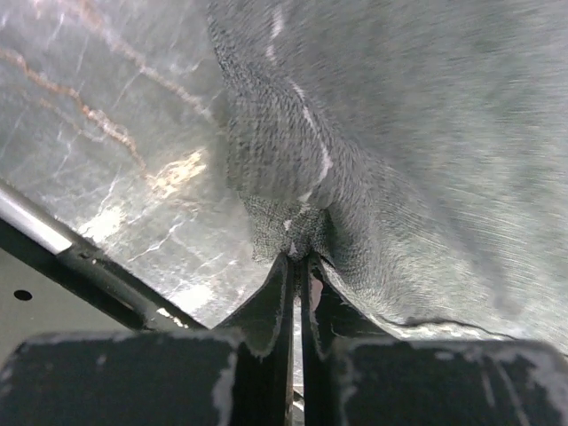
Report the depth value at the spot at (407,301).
19.0 centimetres

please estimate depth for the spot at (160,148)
13.2 centimetres

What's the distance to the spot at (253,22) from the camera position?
11.3 centimetres

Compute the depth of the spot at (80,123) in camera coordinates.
12.4 centimetres

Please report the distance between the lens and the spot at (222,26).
11.1 centimetres

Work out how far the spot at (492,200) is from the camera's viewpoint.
15.6 centimetres

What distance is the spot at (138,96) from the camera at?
12.1 centimetres

